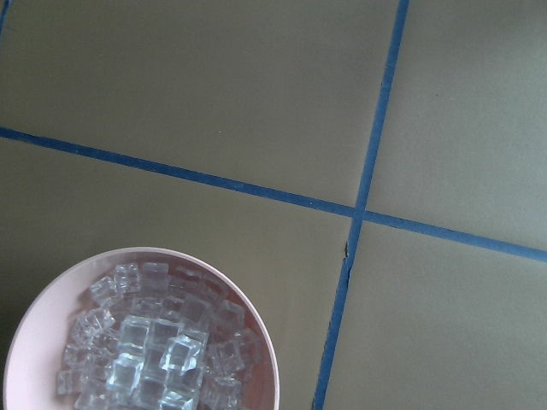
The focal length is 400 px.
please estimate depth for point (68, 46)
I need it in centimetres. Roughly 41.2 centimetres.
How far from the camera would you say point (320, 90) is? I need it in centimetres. Roughly 39.8 centimetres from the viewpoint.
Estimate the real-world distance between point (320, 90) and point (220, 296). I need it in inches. My estimate is 8.8 inches.
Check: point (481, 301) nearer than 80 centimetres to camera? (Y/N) Y.
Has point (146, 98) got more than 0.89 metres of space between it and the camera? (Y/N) N.
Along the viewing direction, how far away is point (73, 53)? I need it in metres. I'd estimate 0.412 metres.
